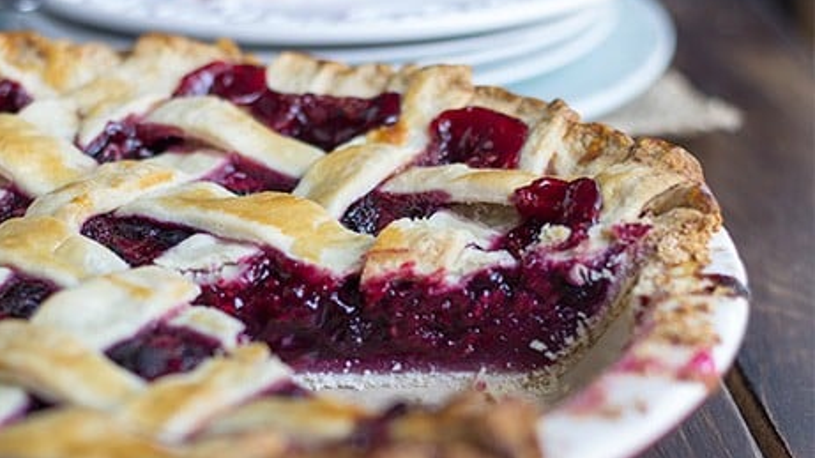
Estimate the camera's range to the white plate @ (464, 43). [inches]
The white plate @ (464, 43) sits about 33.5 inches away.
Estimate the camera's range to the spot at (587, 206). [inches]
The spot at (587, 206) sits about 26.5 inches away.
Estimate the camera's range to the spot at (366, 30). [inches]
The spot at (366, 30) sits about 32.5 inches away.
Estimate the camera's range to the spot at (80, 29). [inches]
The spot at (80, 29) sits about 35.4 inches away.
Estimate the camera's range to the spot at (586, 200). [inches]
The spot at (586, 200) sits about 26.6 inches away.
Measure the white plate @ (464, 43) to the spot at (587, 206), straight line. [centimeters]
Somewhere around 19.0 centimeters.
